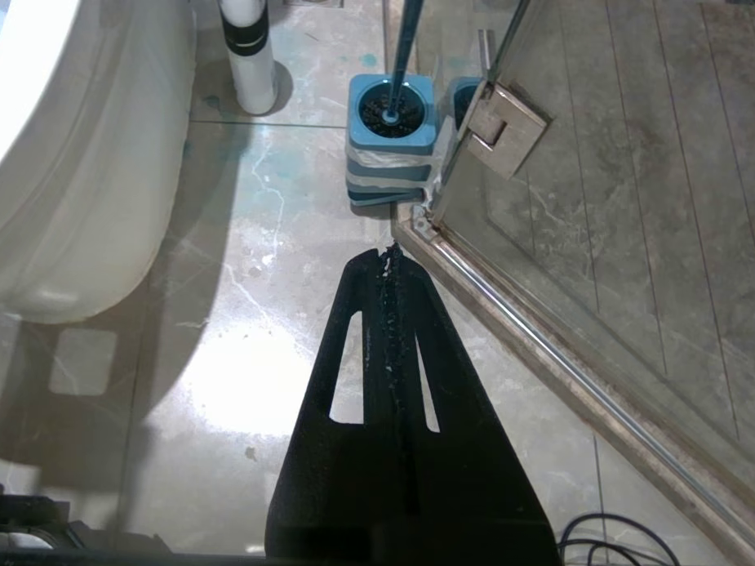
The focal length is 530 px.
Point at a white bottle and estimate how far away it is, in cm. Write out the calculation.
Position in the image: (259, 72)
Edges: (229, 58), (272, 52)
Apparent size = √((272 - 229)² + (58 - 52)²) = 43 px
True size ≈ 5.5 cm
Distance from the camera = focal length × true size / apparent size = 530 × 5.5 / 43 = 67.8 cm
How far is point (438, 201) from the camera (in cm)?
59.9
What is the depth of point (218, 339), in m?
0.68
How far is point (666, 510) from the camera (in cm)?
60.4
